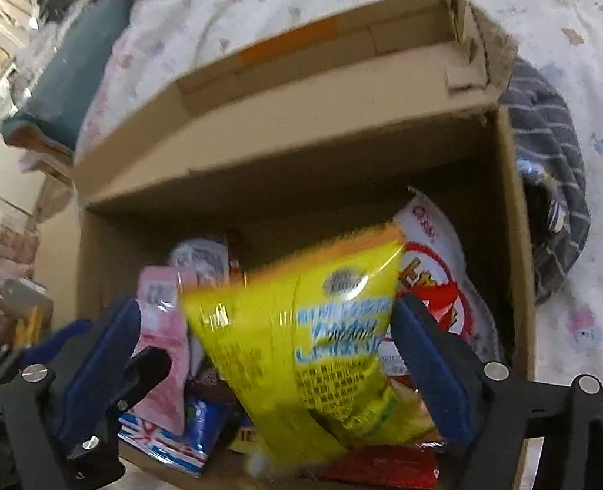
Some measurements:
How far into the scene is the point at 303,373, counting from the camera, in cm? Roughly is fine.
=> Around 11 cm.
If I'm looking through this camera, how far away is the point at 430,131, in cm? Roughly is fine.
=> Around 14 cm.
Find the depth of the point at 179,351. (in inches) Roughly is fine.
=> Around 8 in.
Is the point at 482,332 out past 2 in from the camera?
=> Yes.
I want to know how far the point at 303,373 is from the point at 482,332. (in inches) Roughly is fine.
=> Around 3 in.
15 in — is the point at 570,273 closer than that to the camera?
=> Yes.
